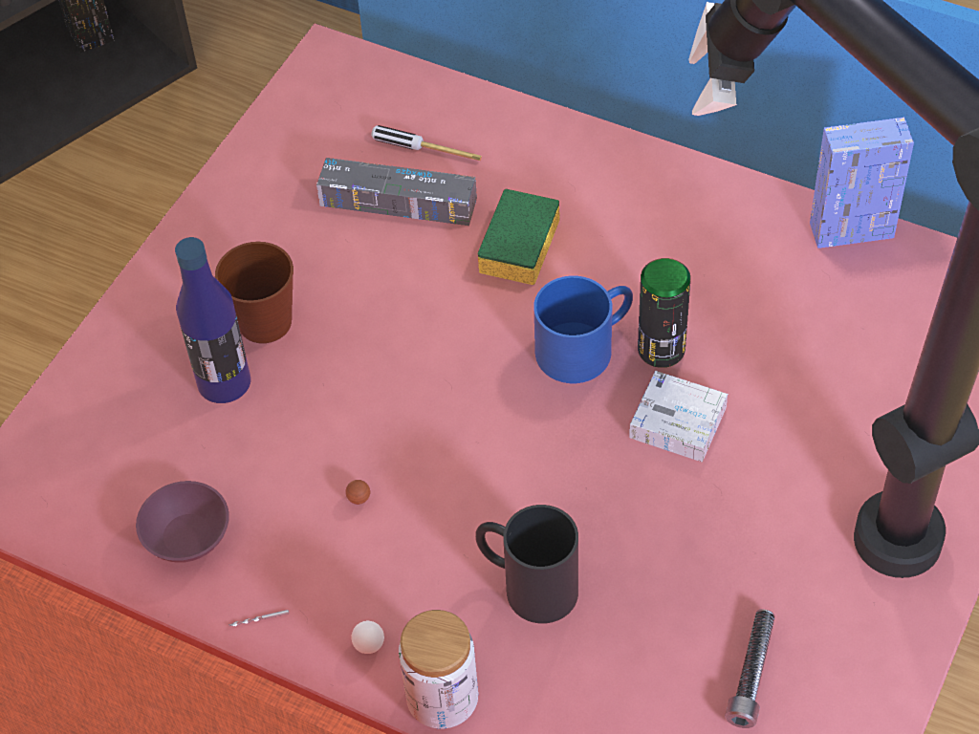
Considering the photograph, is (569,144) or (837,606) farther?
(569,144)

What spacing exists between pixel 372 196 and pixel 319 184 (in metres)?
0.063

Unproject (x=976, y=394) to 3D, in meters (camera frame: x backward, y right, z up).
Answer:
(-2.054, 0.529, -0.030)

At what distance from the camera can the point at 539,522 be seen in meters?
1.886

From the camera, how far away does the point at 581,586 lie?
1.932 m

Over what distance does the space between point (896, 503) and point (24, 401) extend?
95.1cm

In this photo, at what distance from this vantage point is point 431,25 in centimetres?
252.6

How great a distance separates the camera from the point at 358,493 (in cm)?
198.2

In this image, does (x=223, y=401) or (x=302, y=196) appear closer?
(x=223, y=401)

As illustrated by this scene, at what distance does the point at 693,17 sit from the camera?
2.290m

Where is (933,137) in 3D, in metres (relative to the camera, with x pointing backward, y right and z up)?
(-2.256, 0.530, 0.274)

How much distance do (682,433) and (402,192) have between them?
0.456 metres

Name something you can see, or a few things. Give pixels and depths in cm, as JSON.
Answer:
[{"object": "mug", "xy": [576, 317], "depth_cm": 212.1}, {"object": "ball", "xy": [358, 491], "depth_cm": 198.2}]

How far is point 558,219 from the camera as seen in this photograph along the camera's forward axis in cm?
221.4

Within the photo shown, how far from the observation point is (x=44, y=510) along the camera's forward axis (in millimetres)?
2011

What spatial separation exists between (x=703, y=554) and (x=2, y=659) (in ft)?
2.401

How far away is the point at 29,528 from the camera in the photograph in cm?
199.9
